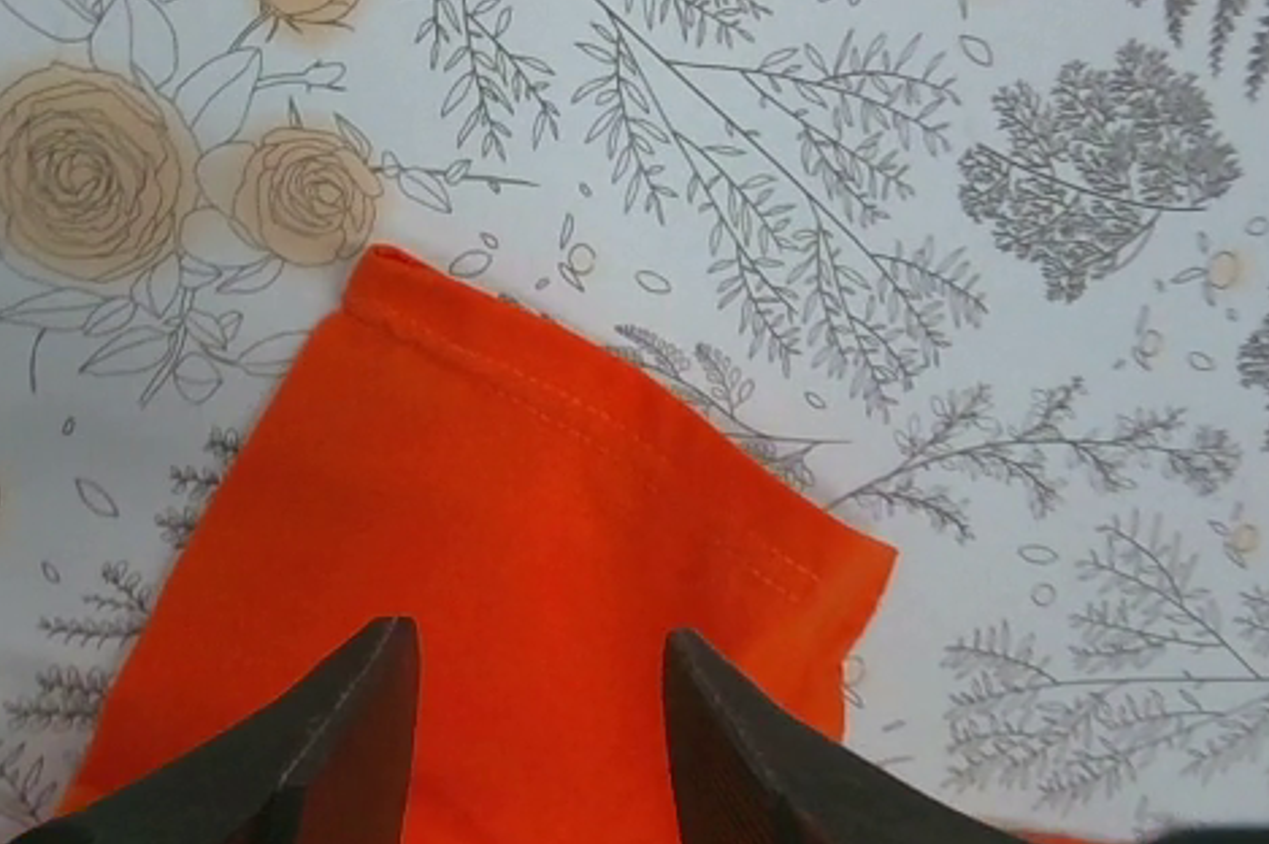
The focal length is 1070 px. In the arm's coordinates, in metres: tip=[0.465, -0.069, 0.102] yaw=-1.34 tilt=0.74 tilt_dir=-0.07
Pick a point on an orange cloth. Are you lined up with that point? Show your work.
Orange cloth: pixel (464, 469)
Spot straight below the gripper: (439, 540)
Gap right in the image ≈ 0.005 m
Gap up in the image ≈ 0.014 m
Image right, in the arm's axes = (cos(yaw), sin(yaw)) = (cos(-1.34), sin(-1.34)) = (0.229, -0.973)
Image up, in the arm's axes = (-sin(yaw), cos(yaw)) = (0.973, 0.229)
Move = gap right * image right + gap up * image up = 0.005 * (0.229, -0.973) + 0.014 * (0.973, 0.229) = (0.015, -0.002) m
Target = tip + move = (0.465, -0.069) + (0.015, -0.002) = (0.480, -0.071) m
Length of the move = sqrt(0.015^2 + (-0.002)^2) = 0.015 m
Lined up (within 0.02 m)? 0.015 < 0.02, so yes
